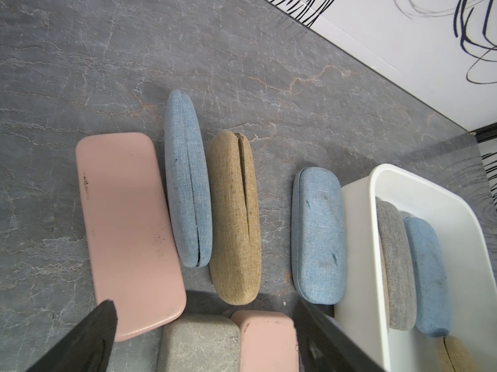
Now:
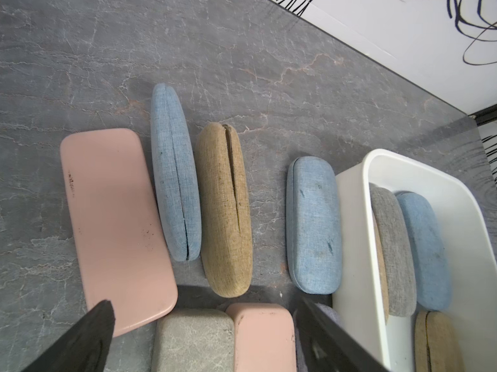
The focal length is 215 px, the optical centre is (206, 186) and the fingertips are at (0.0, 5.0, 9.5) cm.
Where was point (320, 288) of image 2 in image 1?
[324, 298]
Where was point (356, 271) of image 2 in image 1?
[359, 283]
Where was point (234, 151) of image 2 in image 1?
[246, 160]
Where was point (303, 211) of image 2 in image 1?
[308, 221]
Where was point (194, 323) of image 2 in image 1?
[201, 329]
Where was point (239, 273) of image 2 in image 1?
[248, 281]
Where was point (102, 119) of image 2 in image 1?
[115, 121]
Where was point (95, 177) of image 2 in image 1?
[109, 180]
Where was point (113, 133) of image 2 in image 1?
[127, 137]
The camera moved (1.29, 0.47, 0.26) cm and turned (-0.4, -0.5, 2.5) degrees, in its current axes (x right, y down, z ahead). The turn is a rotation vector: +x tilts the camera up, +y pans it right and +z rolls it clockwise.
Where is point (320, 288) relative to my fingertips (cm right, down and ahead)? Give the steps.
Match in image 1: (324, 298)
Lens distortion: small, but non-square pixels can throw off triangulation
Estimated depth: about 24.4 cm
Right of the camera: about 13.0 cm
Down from the camera: about 10.8 cm
Offset = (right, down, depth) - fingertips = (13.0, 10.8, 24.4) - (0.0, 5.0, 9.5) = (13.0, 5.8, 14.9) cm
Between the fingers? no
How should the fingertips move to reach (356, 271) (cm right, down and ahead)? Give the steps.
Match in image 1: (359, 283)
Lens distortion: small
Without the rotation = (359, 283) rotated by (0.4, 0.5, -2.5) degrees = (365, 275)
Shift in x = 365 - 356 = 9 px, too small to triangulate
Estimated depth: about 24.0 cm
Right of the camera: about 16.8 cm
Down from the camera: about 8.9 cm
Offset = (right, down, depth) - fingertips = (16.8, 8.9, 24.0) - (0.0, 5.0, 9.5) = (16.8, 3.9, 14.5) cm
Between the fingers? no
